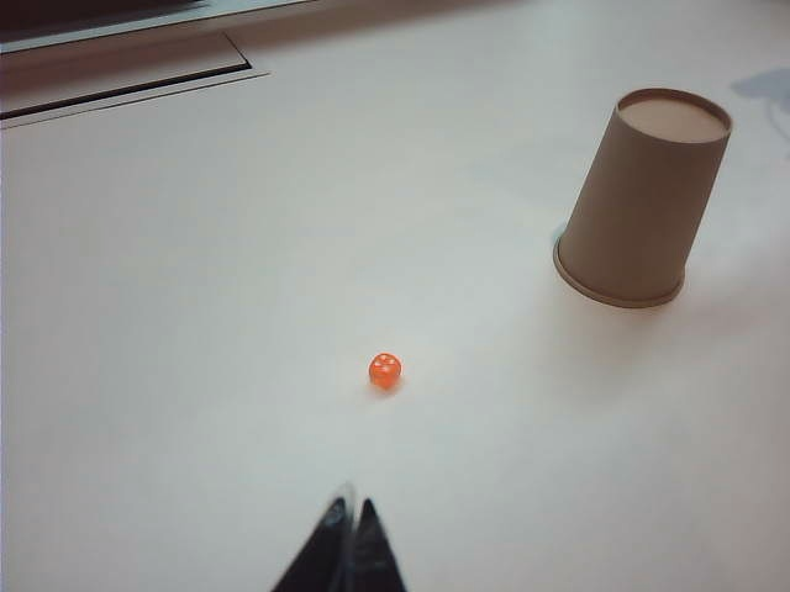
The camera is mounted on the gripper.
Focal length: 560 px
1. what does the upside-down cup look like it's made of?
paper or cardboard
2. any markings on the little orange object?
Yes, it has small pale dots (pips) on its face.
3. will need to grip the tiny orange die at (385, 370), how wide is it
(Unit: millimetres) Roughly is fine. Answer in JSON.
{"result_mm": 15}
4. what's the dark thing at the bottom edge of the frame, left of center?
gripper finger tips
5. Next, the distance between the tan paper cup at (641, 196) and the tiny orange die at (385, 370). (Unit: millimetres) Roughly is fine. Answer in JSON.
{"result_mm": 144}
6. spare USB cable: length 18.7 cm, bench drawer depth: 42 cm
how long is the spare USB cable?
The spare USB cable is listed as 18.7 cm long.
